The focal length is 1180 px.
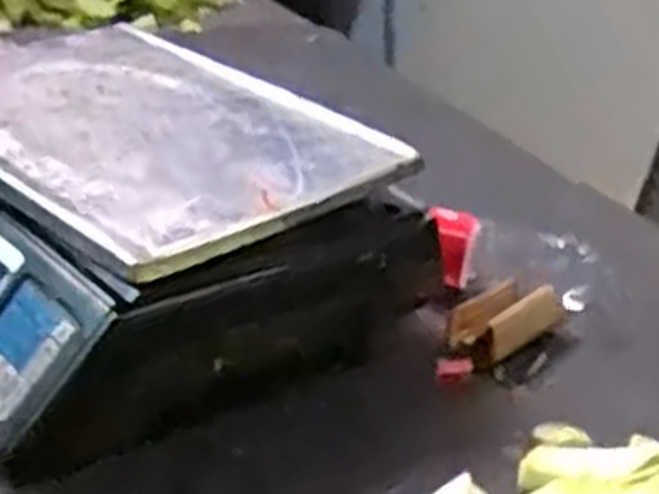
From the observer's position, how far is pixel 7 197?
708 millimetres

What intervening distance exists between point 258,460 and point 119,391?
0.117 m

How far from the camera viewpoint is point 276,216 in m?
0.685

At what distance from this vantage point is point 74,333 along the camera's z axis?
2.102 feet

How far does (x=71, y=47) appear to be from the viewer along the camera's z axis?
35.60 inches

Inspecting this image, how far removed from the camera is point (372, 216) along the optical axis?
0.747 m

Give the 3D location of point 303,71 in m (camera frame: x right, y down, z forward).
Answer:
(-0.029, -0.200, 1.373)

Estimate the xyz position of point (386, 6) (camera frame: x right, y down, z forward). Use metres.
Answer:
(0.129, -0.541, 2.716)

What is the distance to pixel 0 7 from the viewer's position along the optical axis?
1.383 m

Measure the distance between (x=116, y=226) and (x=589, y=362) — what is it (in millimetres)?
374

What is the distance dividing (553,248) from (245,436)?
0.310 metres

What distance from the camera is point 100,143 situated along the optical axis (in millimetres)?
775

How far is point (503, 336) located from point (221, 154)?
0.221 meters

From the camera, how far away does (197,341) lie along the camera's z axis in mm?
686

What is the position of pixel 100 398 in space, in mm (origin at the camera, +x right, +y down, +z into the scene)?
(-126, 83, 645)

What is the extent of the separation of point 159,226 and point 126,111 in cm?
13.5

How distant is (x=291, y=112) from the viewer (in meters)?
0.799
